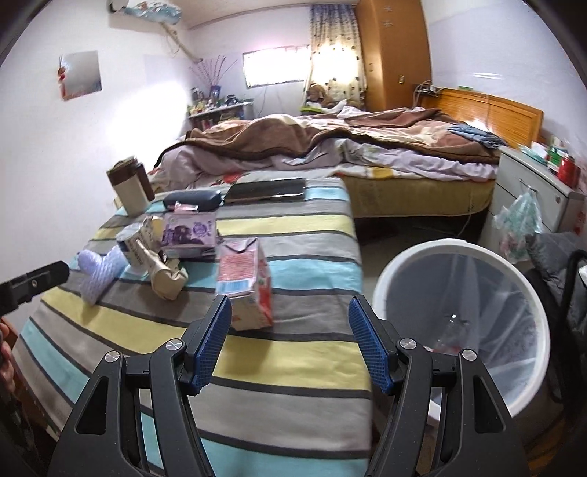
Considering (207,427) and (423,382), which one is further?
(207,427)

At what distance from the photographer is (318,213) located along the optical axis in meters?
0.346

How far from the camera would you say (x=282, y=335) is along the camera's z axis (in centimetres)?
19.1

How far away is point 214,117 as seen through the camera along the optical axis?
2.337 meters

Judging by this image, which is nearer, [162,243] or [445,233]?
[162,243]

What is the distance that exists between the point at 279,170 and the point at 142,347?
2.604ft

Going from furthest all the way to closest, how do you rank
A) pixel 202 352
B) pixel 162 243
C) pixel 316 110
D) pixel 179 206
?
1. pixel 316 110
2. pixel 179 206
3. pixel 162 243
4. pixel 202 352

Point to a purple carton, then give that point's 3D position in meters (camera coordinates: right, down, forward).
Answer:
[189, 233], at (-0.123, -0.013, 0.266)

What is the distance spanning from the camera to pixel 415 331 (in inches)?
10.33

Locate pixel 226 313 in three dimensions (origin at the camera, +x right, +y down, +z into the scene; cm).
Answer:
(-3.0, 3.5, 10.7)

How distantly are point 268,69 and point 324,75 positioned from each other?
702 millimetres

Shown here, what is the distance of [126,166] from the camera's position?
1.269ft

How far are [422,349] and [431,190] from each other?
865mm

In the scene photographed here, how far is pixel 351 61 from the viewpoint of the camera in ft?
6.468

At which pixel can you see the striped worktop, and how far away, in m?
(294, 352), 0.175 m

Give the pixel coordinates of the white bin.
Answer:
(532,305)

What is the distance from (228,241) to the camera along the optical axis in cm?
32.0

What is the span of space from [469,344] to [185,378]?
371 mm

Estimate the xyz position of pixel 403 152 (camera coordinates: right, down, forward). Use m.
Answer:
(0.477, -0.374, 0.788)

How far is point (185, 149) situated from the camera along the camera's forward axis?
0.774 m

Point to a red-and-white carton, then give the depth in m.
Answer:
[246,283], 0.173 m
